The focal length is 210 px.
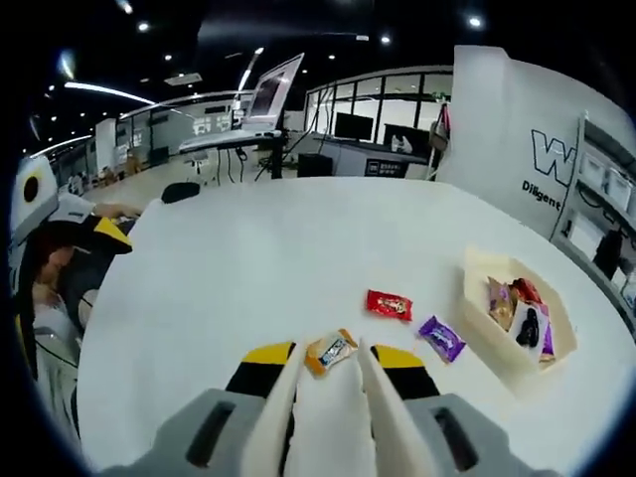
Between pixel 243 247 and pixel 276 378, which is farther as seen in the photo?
pixel 243 247

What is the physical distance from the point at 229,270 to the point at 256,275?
3.3 cm

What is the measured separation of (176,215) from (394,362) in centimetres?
39.5

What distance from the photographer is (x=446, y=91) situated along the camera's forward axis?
2086 mm

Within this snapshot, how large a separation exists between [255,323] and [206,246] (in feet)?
0.460

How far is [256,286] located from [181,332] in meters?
0.087

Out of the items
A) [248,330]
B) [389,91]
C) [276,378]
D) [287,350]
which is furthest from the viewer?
[389,91]

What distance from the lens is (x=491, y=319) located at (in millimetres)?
134

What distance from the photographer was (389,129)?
9.637ft

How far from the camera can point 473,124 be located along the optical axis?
1570 mm

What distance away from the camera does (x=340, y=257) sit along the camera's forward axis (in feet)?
0.818

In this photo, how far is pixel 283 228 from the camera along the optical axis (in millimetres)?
296

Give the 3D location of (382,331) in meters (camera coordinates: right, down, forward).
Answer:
(0.044, 0.069, 0.164)

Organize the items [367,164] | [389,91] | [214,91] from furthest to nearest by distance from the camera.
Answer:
[214,91], [389,91], [367,164]

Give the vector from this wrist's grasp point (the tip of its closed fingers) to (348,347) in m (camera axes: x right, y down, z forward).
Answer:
(0.002, 0.017, 0.016)

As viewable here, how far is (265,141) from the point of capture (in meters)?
0.451

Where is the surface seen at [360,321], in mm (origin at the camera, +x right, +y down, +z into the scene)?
(25, 62, 171)

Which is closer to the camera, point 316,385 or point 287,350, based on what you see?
point 287,350

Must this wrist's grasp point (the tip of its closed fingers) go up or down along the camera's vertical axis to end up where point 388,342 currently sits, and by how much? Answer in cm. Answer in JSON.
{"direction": "down", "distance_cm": 2.0}

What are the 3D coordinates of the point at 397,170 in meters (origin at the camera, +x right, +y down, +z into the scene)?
(0.716, -0.848, 2.031)

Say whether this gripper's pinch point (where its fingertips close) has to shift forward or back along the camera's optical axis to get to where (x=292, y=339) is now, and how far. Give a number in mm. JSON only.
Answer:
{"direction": "forward", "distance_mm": 21}

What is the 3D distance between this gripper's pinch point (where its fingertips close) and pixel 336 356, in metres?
0.024

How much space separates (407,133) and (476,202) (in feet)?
7.632

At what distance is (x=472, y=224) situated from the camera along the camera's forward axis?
0.436 meters

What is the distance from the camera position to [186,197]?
1.196ft

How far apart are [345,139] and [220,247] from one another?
2609 mm

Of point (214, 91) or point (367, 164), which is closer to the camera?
point (367, 164)
